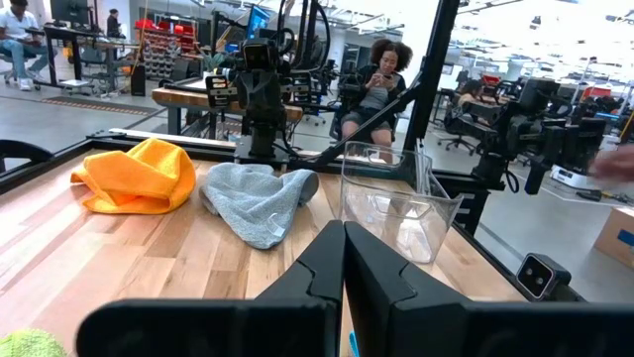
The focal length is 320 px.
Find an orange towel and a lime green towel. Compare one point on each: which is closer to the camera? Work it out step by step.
Orange towel: at (140, 179), depth: about 45.9 cm
Lime green towel: at (27, 342), depth: about 21.1 cm
Depths: 21.1 < 45.9
Closer: lime green towel
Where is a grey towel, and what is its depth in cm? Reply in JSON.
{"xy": [254, 198], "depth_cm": 50.8}
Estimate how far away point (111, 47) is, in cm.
461.0
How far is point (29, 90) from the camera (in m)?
4.51
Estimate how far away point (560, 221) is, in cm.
321.4
